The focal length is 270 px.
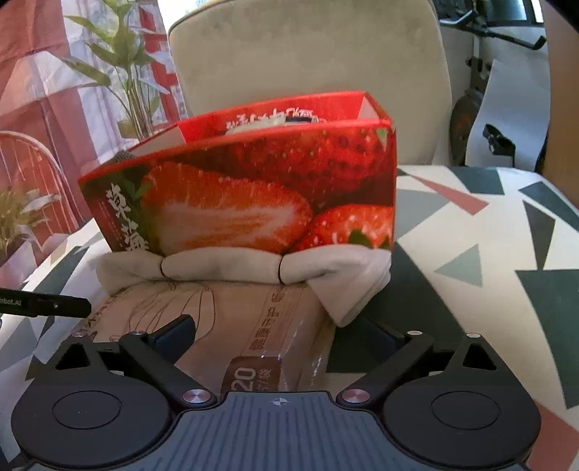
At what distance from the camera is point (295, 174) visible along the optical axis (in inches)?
6.80

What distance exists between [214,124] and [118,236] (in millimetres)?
230

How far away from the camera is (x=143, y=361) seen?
0.071 metres

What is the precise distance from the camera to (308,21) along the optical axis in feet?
0.812

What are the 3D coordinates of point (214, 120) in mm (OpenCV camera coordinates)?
(-97, -206, 376)

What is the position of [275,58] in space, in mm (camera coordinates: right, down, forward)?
(-1, -267, 303)

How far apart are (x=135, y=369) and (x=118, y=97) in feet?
2.438

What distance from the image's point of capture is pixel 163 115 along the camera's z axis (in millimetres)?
696

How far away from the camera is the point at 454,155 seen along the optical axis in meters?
1.216

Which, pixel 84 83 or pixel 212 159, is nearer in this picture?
pixel 212 159

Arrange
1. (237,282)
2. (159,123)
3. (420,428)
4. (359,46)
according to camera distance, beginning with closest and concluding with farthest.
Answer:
1. (420,428)
2. (237,282)
3. (359,46)
4. (159,123)

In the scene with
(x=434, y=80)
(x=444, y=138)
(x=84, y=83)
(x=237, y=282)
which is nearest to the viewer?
(x=237, y=282)

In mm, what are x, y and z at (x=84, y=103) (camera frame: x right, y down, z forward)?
(-452, -354, 442)

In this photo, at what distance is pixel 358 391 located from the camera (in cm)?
5.7

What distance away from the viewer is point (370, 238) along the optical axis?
0.190 m

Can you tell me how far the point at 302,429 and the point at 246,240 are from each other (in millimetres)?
180

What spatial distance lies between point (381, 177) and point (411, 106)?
28.9 centimetres

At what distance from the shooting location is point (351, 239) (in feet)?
0.638

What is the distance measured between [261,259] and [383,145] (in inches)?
4.75

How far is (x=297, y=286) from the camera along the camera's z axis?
0.196 metres

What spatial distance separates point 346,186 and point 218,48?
0.310m

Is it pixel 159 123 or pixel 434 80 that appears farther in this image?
pixel 159 123
